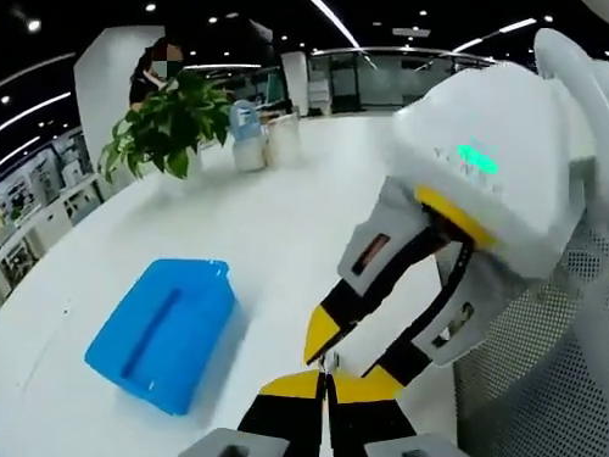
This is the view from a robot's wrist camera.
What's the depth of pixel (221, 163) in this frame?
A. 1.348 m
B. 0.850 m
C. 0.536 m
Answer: B
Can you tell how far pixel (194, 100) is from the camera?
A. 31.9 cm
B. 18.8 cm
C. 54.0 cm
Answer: C
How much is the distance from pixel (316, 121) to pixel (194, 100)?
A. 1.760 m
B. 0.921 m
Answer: B
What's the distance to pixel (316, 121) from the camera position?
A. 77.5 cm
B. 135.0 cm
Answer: B
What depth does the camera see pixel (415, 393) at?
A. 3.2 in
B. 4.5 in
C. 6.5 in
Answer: C
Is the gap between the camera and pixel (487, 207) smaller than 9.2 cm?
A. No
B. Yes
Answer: B
